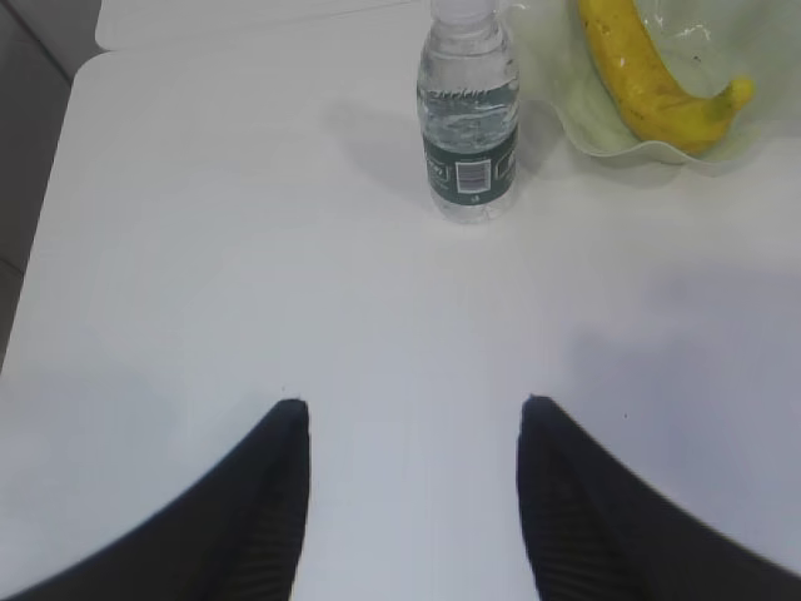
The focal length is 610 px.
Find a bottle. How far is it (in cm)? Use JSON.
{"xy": [471, 113], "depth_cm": 33.3}
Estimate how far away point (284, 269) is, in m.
0.426
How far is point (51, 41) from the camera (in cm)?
120.3
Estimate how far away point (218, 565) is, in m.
0.068
